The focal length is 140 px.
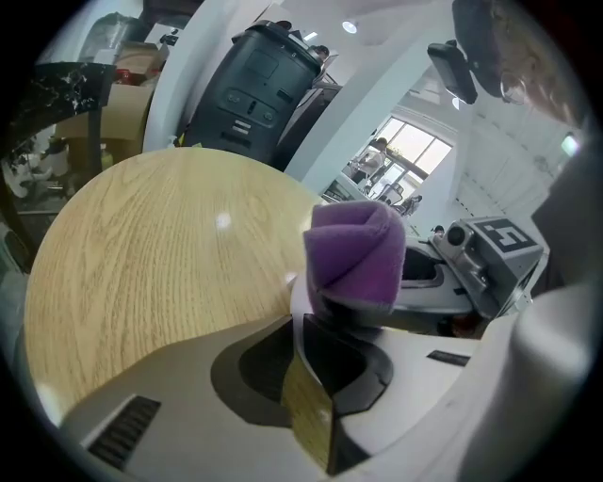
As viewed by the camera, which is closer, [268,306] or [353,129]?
[268,306]

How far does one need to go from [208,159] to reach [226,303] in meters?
0.247

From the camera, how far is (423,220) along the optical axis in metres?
3.461

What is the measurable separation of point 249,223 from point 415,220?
4.980 metres

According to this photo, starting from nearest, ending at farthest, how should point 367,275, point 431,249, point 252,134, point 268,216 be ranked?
point 367,275 < point 431,249 < point 268,216 < point 252,134

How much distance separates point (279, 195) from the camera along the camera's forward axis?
257 mm

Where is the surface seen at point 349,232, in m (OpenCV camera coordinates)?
(0.025, -0.004, 0.073)

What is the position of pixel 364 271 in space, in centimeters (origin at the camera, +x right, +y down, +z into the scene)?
(3.4, 1.7, 7.2)

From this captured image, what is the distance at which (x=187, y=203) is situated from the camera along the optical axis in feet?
0.439

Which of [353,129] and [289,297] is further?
[353,129]

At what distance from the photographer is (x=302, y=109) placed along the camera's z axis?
948 millimetres

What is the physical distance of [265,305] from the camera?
0.386ft

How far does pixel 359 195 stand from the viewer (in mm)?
701

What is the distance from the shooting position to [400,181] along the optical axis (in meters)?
4.066

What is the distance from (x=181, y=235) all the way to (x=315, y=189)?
0.829 meters

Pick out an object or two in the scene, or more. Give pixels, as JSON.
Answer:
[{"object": "tall dark bin", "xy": [253, 94]}, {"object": "white plate", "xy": [300, 291]}]

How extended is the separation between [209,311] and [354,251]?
0.098 meters

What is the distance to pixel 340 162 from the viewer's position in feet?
2.436
